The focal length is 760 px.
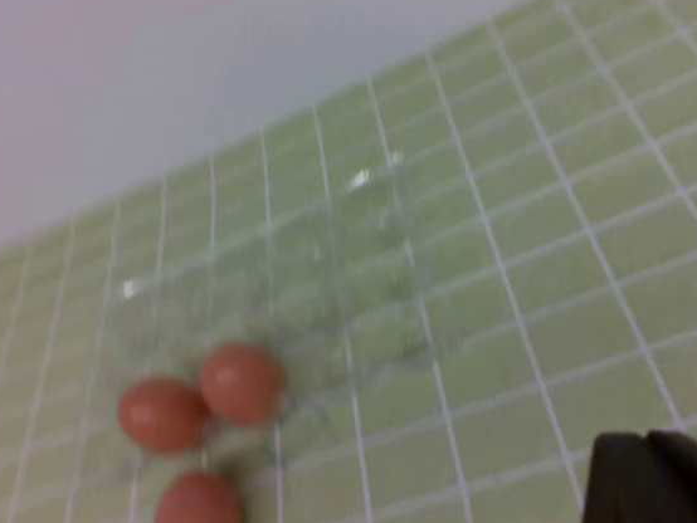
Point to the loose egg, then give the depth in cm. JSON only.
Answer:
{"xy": [200, 518], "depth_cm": 36.4}

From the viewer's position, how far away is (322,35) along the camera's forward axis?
560mm

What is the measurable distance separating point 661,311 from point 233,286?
0.271 meters

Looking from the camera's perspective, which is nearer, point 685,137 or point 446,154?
point 685,137

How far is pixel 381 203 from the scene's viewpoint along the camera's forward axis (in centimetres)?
49.5

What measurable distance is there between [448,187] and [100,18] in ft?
0.886

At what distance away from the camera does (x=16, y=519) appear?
1.556 feet

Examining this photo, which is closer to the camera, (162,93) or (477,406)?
(477,406)

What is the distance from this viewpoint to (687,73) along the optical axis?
44.2 cm

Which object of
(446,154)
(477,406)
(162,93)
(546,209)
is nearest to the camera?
(477,406)

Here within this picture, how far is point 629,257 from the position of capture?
1.269ft

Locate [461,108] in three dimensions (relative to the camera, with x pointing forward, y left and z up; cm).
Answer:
(51.6, -7.5, 10.2)

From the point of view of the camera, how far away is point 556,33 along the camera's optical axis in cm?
51.7

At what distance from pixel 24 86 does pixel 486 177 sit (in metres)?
0.347

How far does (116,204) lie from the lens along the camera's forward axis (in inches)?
25.39

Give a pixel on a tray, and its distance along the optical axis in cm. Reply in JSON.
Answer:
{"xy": [295, 273], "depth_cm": 49.2}

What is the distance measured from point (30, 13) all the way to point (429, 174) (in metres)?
0.293

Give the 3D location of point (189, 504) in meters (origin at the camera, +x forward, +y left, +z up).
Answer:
(0.368, 0.077, -0.118)

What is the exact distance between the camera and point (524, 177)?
0.452 meters
